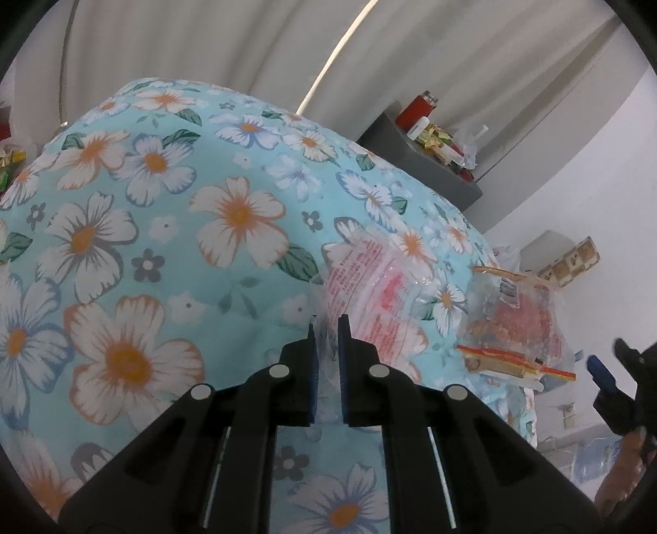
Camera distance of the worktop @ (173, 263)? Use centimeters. ~10.7 centimeters
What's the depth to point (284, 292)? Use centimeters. ~13.4 centimeters
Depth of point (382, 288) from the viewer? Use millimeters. ~174 millimeters
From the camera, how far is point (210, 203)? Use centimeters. ~13.7 centimeters
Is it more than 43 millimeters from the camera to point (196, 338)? Yes
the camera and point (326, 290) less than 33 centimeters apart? Yes
